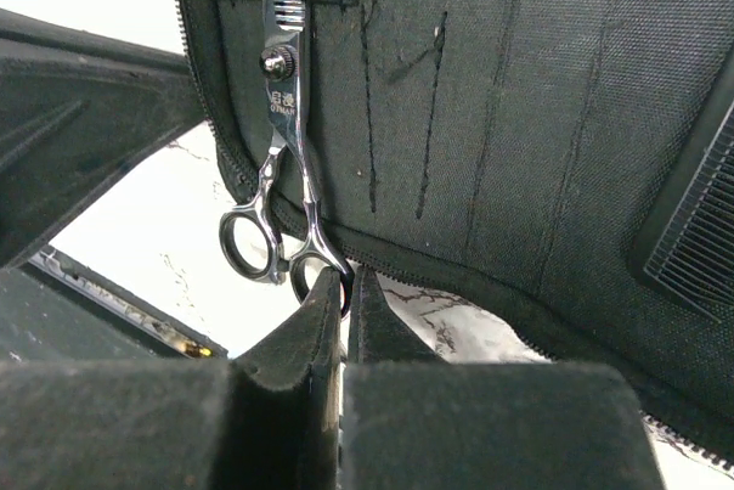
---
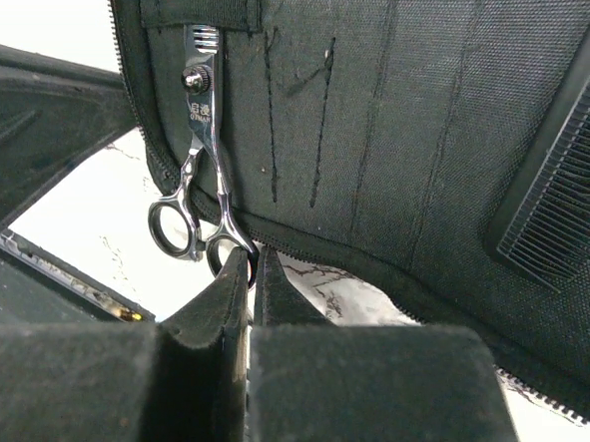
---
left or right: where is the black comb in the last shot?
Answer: right
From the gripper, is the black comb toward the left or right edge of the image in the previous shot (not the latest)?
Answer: right
